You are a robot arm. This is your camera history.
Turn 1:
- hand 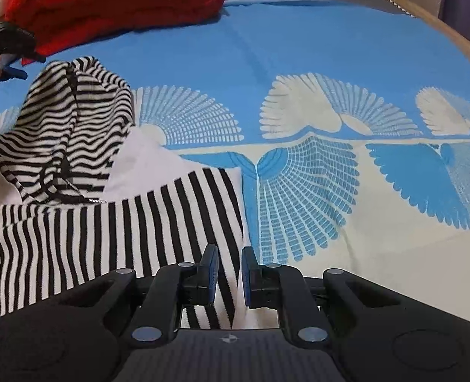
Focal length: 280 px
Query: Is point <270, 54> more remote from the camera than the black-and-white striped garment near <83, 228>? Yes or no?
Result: Yes
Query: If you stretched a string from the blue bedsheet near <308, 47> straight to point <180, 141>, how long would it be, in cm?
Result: 36.7 centimeters
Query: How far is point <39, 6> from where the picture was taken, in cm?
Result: 43.9 centimeters
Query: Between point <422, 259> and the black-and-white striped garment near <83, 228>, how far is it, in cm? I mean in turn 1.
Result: 36.3 centimeters
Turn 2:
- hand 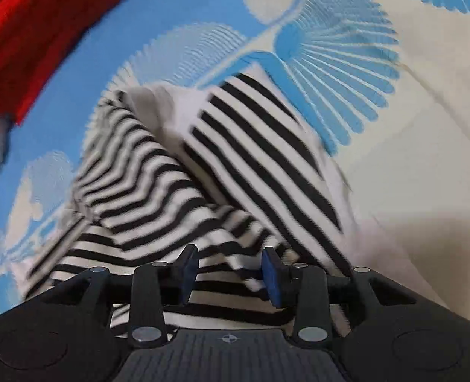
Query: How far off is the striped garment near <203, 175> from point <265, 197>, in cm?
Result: 6.0 centimeters
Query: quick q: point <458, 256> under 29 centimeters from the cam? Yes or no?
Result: Yes
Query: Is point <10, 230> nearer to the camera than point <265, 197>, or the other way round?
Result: Point <265, 197>
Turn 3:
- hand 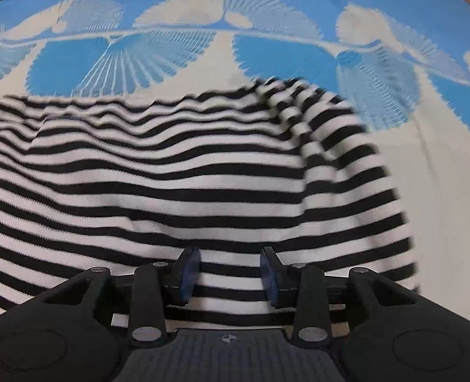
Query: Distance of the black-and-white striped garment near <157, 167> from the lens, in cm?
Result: 17.2 centimeters
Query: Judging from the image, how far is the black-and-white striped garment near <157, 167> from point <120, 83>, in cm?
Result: 16.8 centimeters
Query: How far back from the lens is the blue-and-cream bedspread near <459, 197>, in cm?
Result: 22.4 centimeters
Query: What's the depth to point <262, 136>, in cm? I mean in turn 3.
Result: 18.0 centimeters
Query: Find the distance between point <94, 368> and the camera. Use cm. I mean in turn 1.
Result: 4.2 centimeters
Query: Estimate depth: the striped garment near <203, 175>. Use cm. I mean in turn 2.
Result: 24.0 centimeters
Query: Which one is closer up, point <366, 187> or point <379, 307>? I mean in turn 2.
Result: Point <379, 307>
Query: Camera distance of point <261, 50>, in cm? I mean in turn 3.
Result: 31.7 centimeters
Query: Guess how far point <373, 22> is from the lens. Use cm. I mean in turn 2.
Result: 21.3 centimeters
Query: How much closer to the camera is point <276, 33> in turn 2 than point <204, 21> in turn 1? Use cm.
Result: 35.5 centimeters
